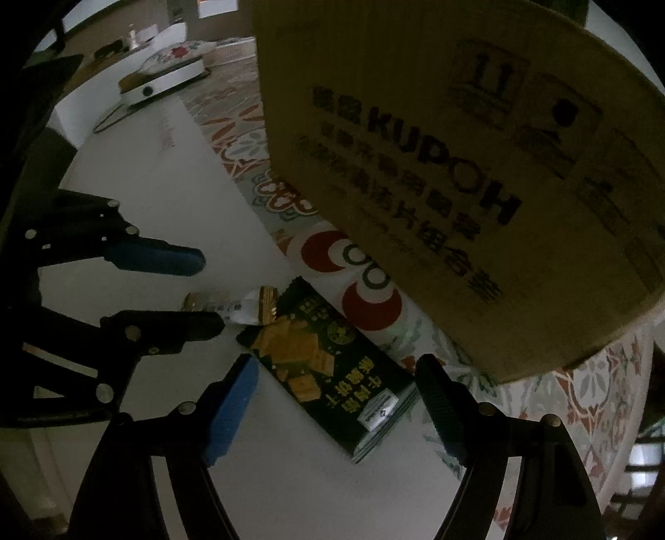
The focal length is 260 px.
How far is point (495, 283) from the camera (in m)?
0.083
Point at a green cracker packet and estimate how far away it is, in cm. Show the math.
Position in the image: (340, 377)
Edge pixels: (296, 400), (363, 334)
Size in the image = √((363 - 296)² + (400 - 334)²) = 94 px
Real size ≈ 4.4 cm
Distance = focal length · real size / size in the image = 260 · 4.4 / 94 = 12.2 cm
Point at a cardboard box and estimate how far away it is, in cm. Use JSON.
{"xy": [481, 143], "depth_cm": 5.6}
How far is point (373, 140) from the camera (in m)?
0.090
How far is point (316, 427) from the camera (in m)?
0.109
